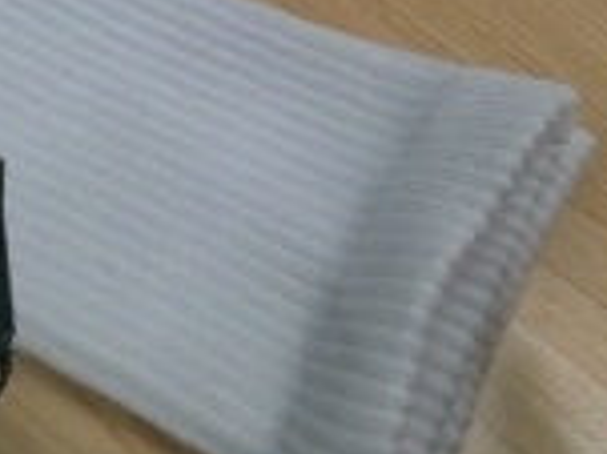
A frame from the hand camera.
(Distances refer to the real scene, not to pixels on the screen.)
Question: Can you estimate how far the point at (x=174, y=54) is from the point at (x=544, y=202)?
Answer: 6.7 cm.

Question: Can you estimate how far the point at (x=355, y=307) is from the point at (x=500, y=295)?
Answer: 2.1 cm.

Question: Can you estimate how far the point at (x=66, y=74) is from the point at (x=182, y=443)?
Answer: 6.5 cm.

